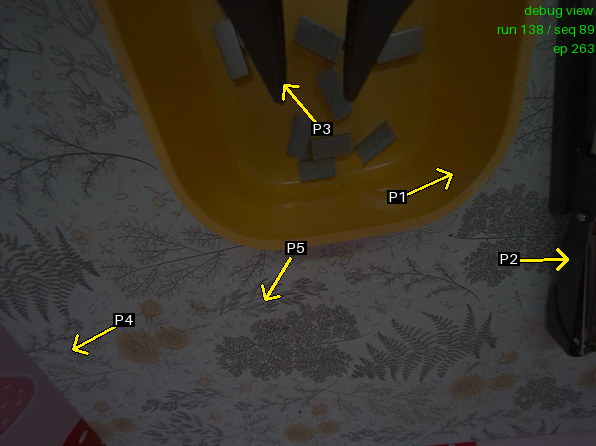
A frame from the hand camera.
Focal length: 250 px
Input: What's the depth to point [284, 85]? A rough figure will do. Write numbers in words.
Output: Three inches
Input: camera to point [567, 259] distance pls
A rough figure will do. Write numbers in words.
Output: Seven inches
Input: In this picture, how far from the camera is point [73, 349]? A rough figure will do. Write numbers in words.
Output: Eleven inches
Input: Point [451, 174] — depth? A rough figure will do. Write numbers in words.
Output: Five inches
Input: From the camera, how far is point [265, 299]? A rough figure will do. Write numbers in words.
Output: Nine inches
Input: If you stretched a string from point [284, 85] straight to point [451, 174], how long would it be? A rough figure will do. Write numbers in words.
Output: Four inches
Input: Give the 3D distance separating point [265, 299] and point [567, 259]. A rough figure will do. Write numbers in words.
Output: Ten inches
